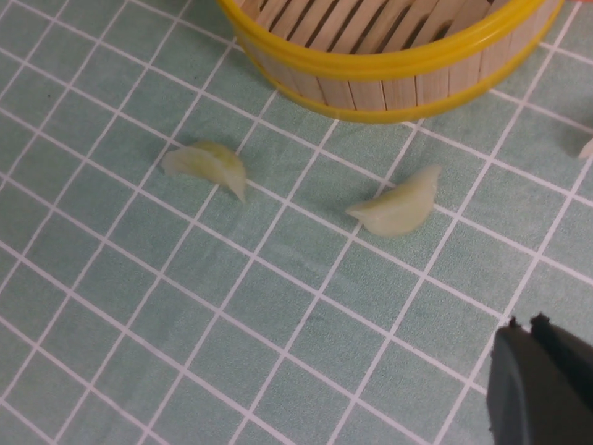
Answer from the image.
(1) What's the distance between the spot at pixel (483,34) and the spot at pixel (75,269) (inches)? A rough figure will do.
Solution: About 11 in.
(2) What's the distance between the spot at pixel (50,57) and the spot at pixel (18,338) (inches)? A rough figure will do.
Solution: About 8 in.
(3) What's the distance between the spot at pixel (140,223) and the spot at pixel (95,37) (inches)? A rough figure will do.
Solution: About 6 in.
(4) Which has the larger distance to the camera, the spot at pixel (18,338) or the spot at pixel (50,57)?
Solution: The spot at pixel (50,57).
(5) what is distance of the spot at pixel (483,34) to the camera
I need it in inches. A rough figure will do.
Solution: I'd estimate 11 in.
